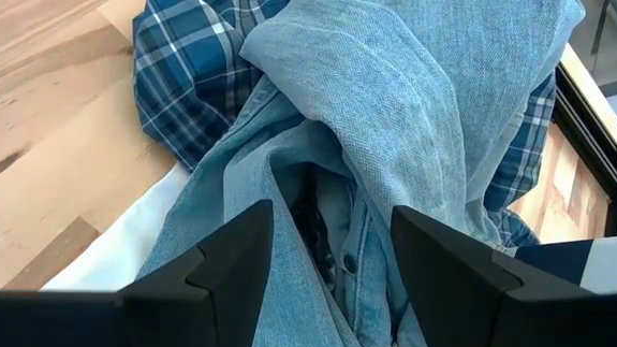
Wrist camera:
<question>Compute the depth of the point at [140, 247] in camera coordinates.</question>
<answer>~210 millimeters.</answer>
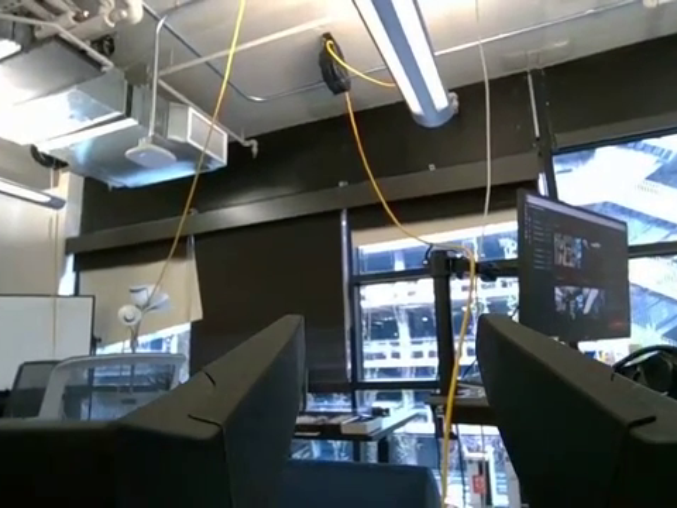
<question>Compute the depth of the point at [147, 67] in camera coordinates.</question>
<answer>~2812 millimeters.</answer>
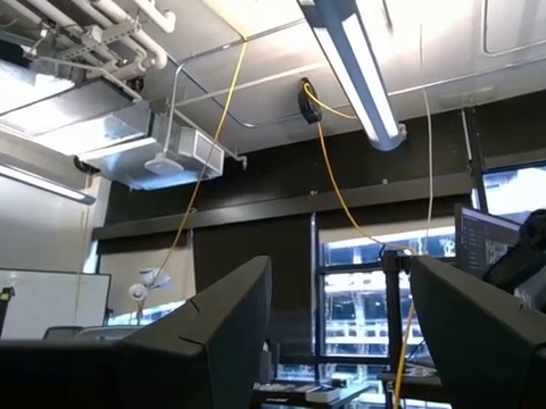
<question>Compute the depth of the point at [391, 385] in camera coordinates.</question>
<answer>~1100 millimeters.</answer>
